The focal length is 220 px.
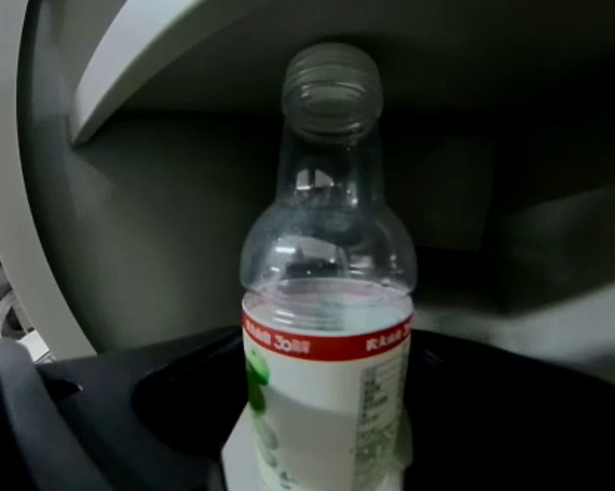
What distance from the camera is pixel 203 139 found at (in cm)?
17.9

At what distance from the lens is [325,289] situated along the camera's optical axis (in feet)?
0.205

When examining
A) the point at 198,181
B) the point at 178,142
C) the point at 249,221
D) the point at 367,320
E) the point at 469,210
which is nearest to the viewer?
the point at 367,320

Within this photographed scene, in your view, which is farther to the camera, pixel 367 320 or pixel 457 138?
pixel 457 138

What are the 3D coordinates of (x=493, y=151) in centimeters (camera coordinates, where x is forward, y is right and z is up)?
(24.2, 26.7, 13.0)

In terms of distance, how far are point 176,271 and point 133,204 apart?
6.5 cm

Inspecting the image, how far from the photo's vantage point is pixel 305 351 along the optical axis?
5.7cm

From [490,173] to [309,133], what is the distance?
13.04 inches

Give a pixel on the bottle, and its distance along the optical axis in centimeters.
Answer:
(325, 286), 6.3 centimeters

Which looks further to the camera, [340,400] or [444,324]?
[444,324]

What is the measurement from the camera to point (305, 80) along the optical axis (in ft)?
0.221

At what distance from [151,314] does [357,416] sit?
168 mm

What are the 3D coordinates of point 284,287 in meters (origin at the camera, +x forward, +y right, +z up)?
(0.066, -0.007, -0.012)

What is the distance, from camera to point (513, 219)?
183 millimetres

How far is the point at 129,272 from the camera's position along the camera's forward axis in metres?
0.140

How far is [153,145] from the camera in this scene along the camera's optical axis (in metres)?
0.141

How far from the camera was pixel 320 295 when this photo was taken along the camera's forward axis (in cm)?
6.2

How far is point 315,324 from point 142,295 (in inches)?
6.22
